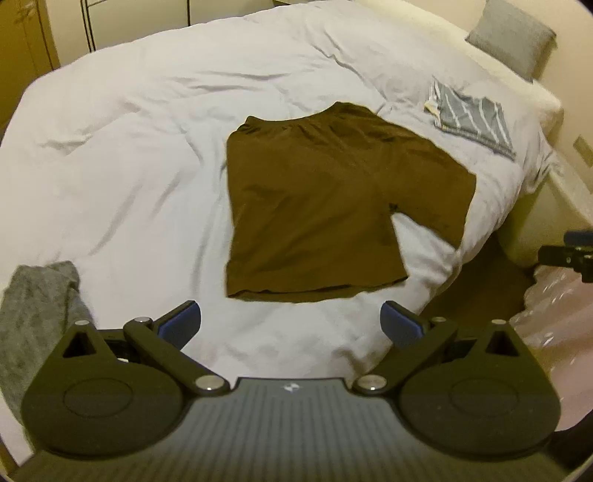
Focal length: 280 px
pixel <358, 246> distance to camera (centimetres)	41.2
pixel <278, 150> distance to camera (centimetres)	51.7
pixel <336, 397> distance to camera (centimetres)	5.6
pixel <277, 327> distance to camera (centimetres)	32.7
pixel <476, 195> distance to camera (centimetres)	53.3
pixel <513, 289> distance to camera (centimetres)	102.7
